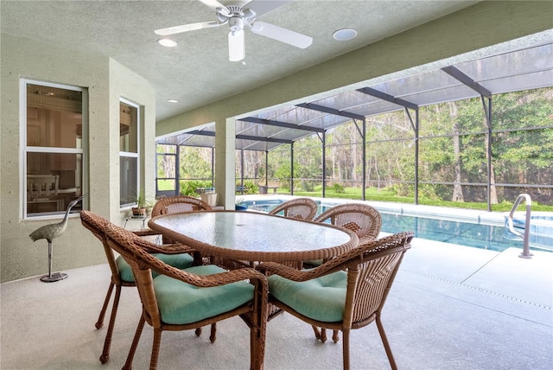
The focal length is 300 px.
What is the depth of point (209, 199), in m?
5.57
